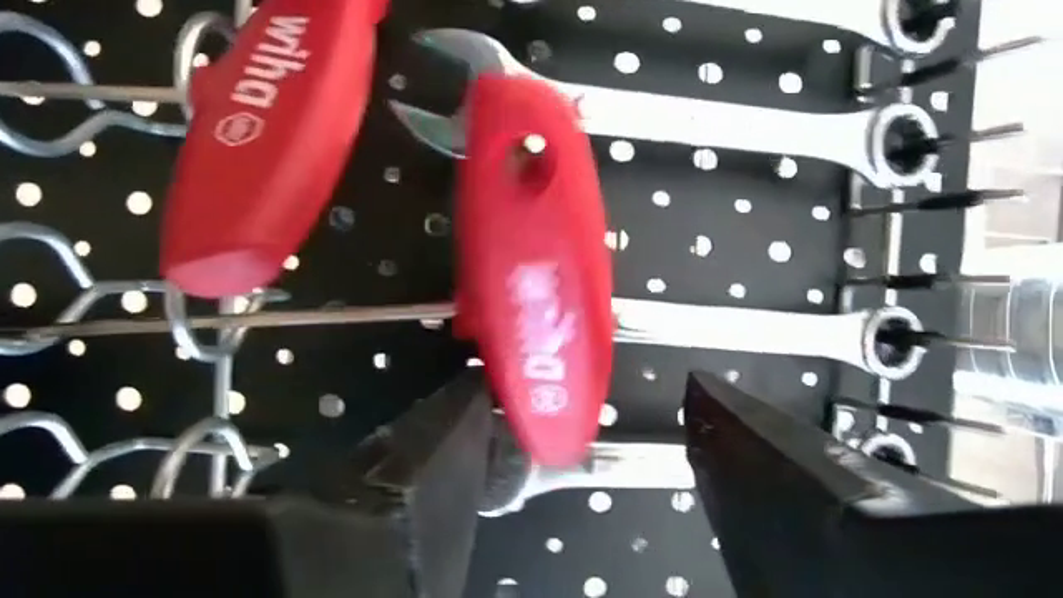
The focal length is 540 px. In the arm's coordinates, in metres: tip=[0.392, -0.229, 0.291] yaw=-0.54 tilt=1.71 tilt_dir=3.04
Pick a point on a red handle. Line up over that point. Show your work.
Red handle: pixel (557, 436)
Spot straight below the gripper: (571, 394)
Gap right in the image ≈ 0.001 m
Gap up in the image ≈ 0.009 m, ignoring height (the point only appears below the landing spot because of the viewpoint)
Image right, in the arm's axes = (cos(yaw), sin(yaw)) = (cos(-0.54), sin(-0.54)) = (0.858, -0.514)
Image up, in the arm's axes = (-sin(yaw), cos(yaw)) = (0.514, 0.858)
Move = gap right × image right + gap up × image up = 0.001 × (0.858, -0.514) + 0.009 × (0.514, 0.858) = (0.005, 0.007) m
Goal = tip + move = (0.392, -0.229) + (0.005, 0.007) = (0.397, -0.222) m
Distance to move = √(0.005² + 0.007²) = 0.009 m
Lined up to begin with (within 0.02 m)? 0.009 < 0.02, so yes
